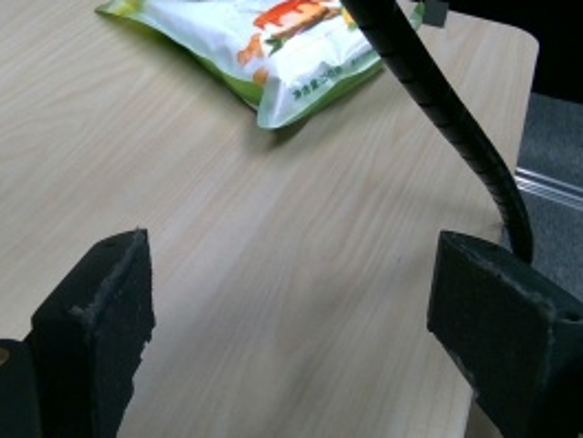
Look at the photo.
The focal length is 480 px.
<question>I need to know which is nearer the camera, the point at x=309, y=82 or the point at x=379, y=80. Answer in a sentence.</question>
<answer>The point at x=309, y=82 is in front.</answer>
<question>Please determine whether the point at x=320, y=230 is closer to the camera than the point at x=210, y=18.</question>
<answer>yes</answer>
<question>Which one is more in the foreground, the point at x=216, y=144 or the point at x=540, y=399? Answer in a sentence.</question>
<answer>I'd say the point at x=540, y=399.</answer>
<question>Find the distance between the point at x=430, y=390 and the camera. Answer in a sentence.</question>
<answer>Its depth is about 7.1 inches.</answer>
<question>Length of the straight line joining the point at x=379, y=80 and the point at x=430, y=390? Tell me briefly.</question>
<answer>About 8.4 inches apart.</answer>
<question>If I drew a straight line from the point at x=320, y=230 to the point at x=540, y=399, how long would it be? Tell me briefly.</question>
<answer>Roughly 6.2 inches.</answer>
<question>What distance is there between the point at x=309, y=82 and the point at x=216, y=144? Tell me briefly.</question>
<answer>Somewhere around 2.4 inches.</answer>
